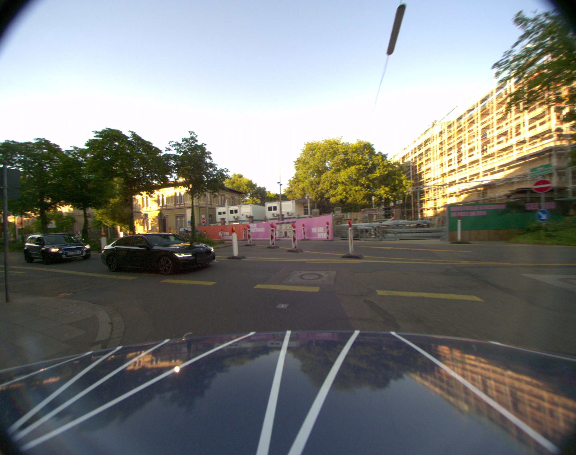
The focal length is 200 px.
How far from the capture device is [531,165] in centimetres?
2399

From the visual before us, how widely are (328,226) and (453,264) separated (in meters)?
9.92

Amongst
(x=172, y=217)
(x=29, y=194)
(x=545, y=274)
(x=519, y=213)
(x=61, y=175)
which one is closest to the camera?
(x=545, y=274)

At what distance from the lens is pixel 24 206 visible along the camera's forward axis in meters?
21.7

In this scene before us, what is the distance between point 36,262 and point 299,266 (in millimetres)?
16728

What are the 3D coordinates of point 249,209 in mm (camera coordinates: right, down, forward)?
(-6876, -3509, 34587)

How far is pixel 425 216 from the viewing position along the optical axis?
46.5 m

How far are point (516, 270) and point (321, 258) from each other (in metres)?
5.89

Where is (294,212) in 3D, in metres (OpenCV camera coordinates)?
(0.78, -2.67, 32.04)

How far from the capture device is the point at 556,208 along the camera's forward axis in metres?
10.8

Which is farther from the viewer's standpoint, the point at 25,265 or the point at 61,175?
the point at 61,175

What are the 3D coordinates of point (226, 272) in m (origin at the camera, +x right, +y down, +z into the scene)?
(-2.27, 1.56, 7.35)

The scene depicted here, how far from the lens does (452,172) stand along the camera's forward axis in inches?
1456

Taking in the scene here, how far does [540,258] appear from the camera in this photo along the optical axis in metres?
6.73

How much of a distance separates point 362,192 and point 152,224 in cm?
4149

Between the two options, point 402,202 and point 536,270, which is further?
point 402,202

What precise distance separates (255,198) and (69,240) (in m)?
54.1

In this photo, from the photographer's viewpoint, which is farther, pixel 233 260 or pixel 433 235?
pixel 433 235

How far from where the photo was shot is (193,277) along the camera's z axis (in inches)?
272

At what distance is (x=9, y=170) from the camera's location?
683 inches

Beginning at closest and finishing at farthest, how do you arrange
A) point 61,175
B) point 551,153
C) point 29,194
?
point 61,175
point 29,194
point 551,153

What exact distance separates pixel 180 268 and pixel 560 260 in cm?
1217

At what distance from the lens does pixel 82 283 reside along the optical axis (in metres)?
6.96
